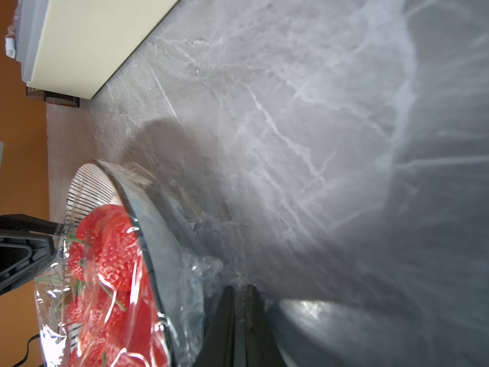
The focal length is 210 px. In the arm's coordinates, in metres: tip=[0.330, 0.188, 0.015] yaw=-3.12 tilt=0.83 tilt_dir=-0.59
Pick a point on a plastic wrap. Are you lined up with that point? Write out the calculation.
Plastic wrap: at (124, 287)
Where the gripper would land if lowered vertically: (248, 291)
Offset right in the picture ≈ -0.057 m
Offset up in the picture ≈ -0.005 m
Picture right, in the arm's axes = (cos(yaw), sin(yaw)) = (cos(-3.12), sin(-3.12)) = (-1.000, -0.022)
Picture up, in the arm's axes = (-sin(yaw), cos(yaw)) = (0.022, -1.000)
Move = offset right × picture right + offset up × picture up = -0.057 × (-1.000, -0.022) + (-0.005) × (0.022, -1.000) = (0.057, 0.006) m
Goal = tip + move = (0.330, 0.188) + (0.057, 0.006) = (0.387, 0.194) m
Length of the move = √(0.057² + 0.006²) = 0.057 m
Lined up (within 0.02 m)? 0.057 ≥ 0.02, so no
